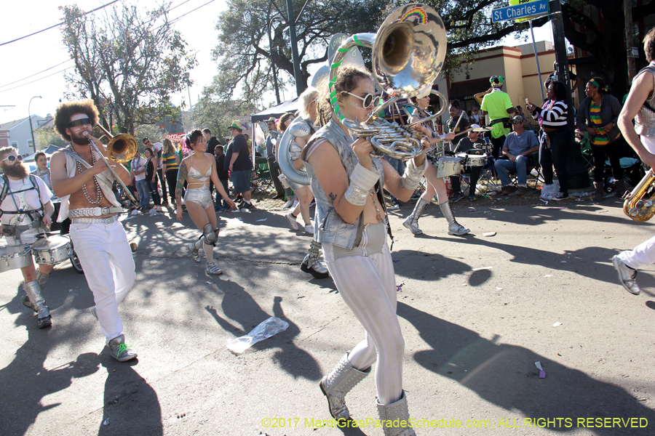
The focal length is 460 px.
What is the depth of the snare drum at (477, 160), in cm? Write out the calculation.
Endpoints: (466, 161), (487, 159)
True size: about 34.9 cm
Size in the image = sqrt((487 - 466)^2 + (161 - 159)^2) = 21 px
Depth = focal length * true size / size in the image = 460 * 34.9 / 21 = 764.5 cm
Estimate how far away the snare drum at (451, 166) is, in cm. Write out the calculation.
Endpoints: (437, 166), (462, 166)
True size: about 23.1 cm
Size in the image = 462 - 437 = 25 px
Depth = focal length * true size / size in the image = 460 * 23.1 / 25 = 425.0 cm
